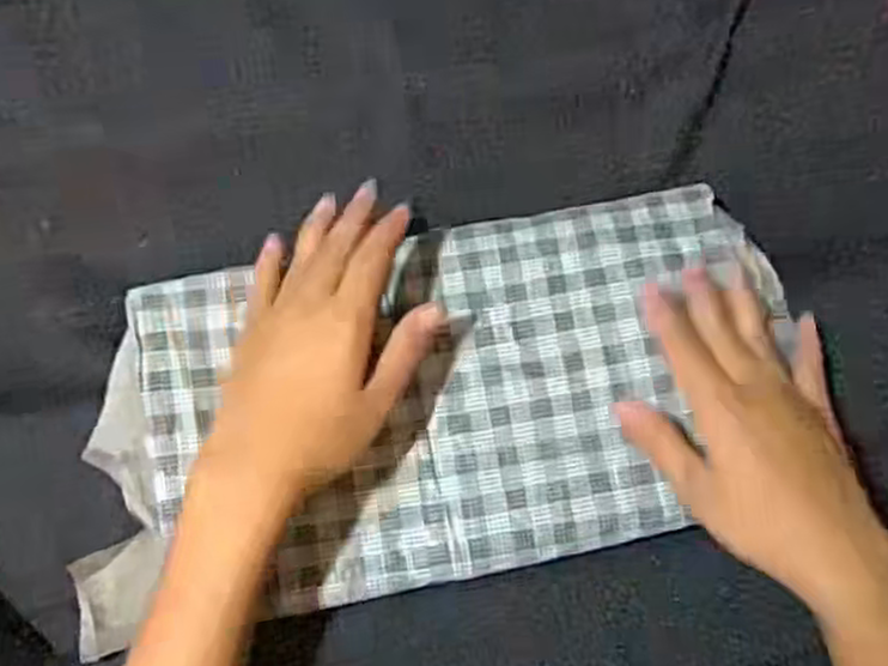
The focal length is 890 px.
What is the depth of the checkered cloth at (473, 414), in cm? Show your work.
Endpoints: (83, 460), (786, 305)
Physical span ≈ 36.2 cm
Span in the image = √((786 − 83)² + (460 − 305)²) = 720 px
Distance from the camera = focal length × physical span / span in the image = 890 × 36.2 / 720 = 44.7 cm
